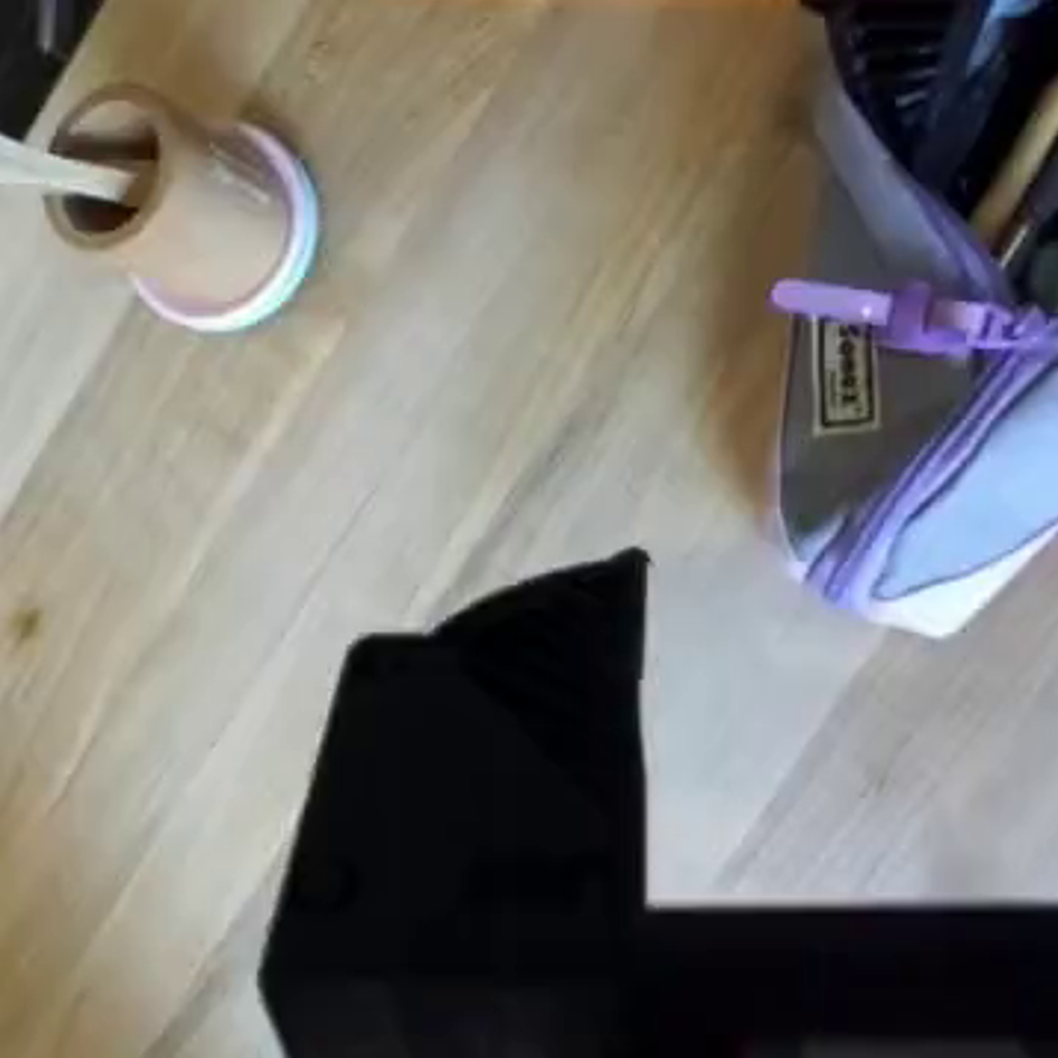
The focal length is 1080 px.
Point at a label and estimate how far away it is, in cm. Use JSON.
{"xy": [846, 391], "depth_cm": 30.7}
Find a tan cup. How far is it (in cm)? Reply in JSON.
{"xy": [196, 234], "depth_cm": 36.7}
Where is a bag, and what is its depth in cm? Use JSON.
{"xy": [976, 406], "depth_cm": 28.4}
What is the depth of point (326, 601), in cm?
40.5
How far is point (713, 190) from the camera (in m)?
0.376
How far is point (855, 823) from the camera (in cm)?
35.0
